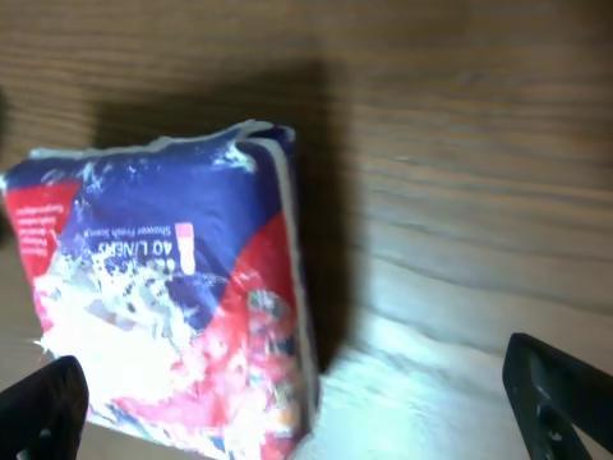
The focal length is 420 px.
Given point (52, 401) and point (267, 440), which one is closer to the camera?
point (52, 401)

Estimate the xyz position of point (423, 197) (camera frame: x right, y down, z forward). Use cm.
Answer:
(4.3, -1.2, 15.5)

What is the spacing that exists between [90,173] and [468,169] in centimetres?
13.5

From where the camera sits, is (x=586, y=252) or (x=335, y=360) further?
(x=335, y=360)

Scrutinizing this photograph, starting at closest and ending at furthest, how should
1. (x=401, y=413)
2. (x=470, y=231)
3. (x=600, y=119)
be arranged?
(x=600, y=119)
(x=470, y=231)
(x=401, y=413)

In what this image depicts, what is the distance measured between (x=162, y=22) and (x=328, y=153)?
0.309 ft

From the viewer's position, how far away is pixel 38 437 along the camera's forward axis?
0.08 metres

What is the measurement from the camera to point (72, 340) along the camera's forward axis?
0.17m

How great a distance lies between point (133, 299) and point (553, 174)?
0.15 m

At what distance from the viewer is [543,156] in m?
0.14

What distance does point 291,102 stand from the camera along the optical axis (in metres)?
0.16

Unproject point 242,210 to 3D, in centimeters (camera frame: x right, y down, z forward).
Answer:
(-2.0, -0.6, 12.9)

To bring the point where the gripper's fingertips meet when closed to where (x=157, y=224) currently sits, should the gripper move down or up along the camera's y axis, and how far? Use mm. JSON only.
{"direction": "up", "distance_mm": 36}

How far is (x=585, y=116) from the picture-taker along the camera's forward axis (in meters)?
0.13

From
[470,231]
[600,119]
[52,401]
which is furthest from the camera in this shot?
[470,231]

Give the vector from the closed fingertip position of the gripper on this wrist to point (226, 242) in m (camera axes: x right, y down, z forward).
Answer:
(-0.020, -0.031, 0.037)

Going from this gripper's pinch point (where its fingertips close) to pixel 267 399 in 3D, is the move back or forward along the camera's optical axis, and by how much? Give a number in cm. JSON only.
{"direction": "forward", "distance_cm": 4.8}

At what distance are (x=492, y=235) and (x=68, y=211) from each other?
0.15 m

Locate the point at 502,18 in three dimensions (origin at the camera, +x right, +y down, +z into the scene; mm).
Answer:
(60, -65, 131)

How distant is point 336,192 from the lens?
0.549 feet

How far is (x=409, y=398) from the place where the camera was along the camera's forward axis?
181 millimetres

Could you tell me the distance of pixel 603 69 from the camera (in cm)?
12.5

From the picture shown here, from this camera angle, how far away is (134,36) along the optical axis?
0.600 ft

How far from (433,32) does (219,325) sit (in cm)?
12.1

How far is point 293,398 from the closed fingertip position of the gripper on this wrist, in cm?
5.6

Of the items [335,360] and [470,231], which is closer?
[470,231]
